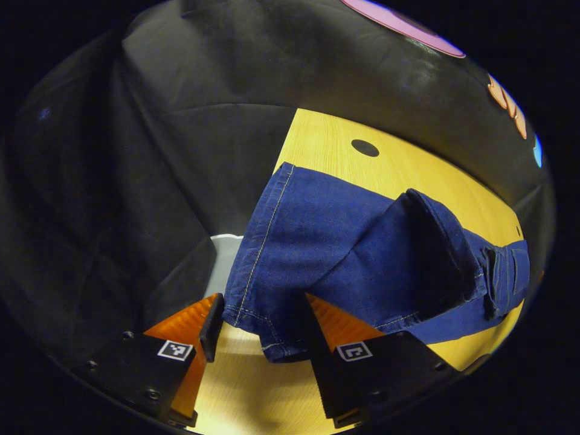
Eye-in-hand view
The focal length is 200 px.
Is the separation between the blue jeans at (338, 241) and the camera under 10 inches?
Yes
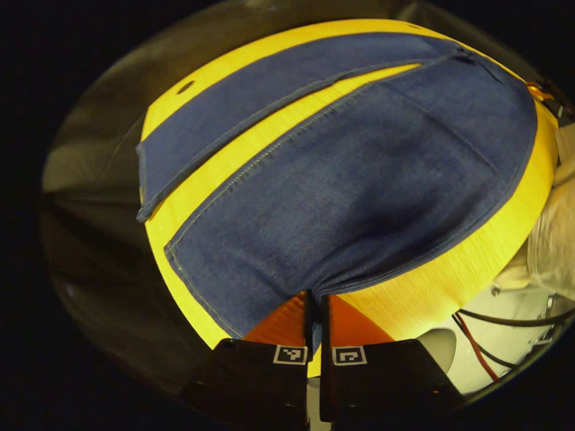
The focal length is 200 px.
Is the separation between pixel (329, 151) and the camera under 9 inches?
Yes
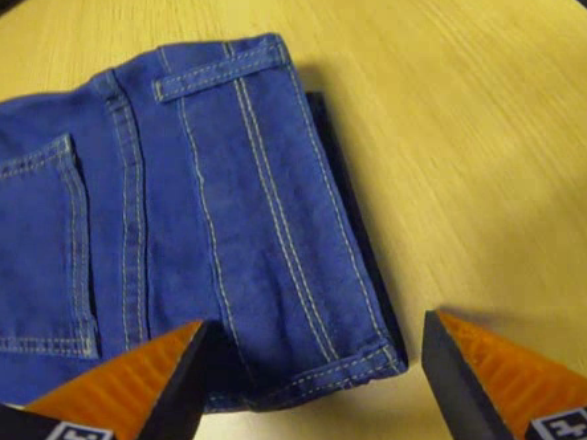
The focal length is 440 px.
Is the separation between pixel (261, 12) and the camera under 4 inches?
No
